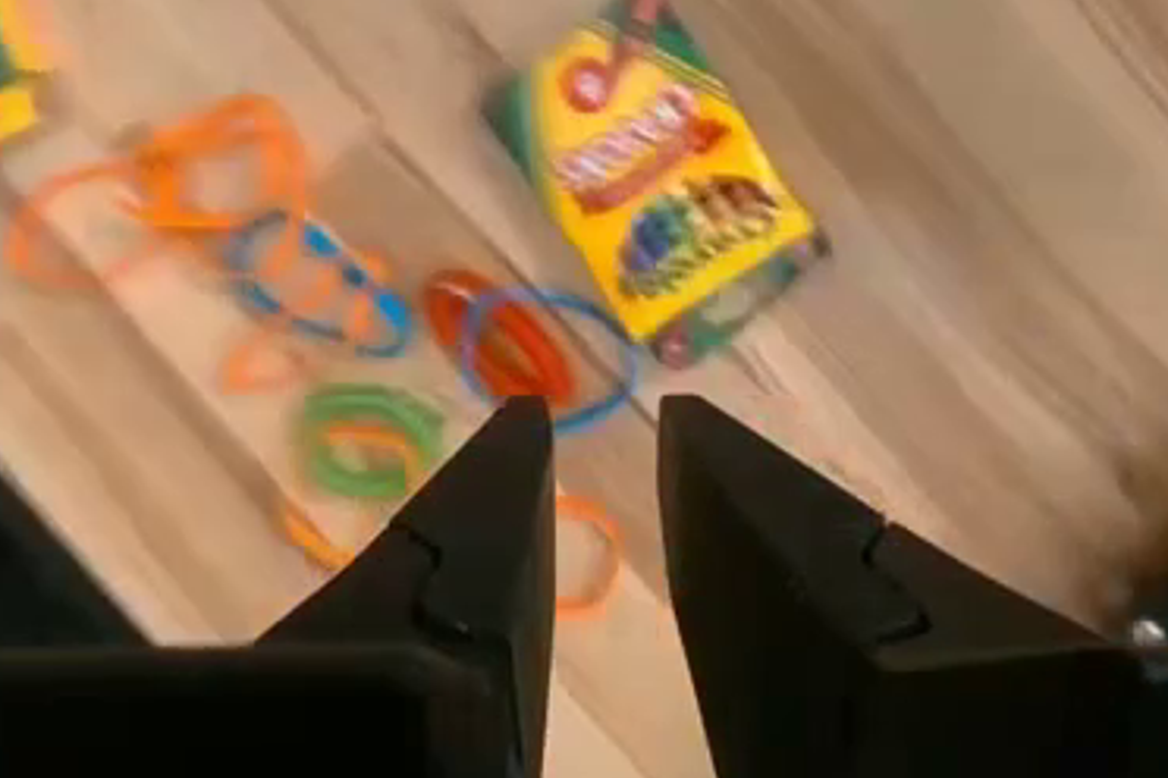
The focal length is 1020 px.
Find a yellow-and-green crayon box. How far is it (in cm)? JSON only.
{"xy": [620, 127], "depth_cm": 32.9}
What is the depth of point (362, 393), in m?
0.376
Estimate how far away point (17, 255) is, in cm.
39.9
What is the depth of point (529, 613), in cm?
7.1
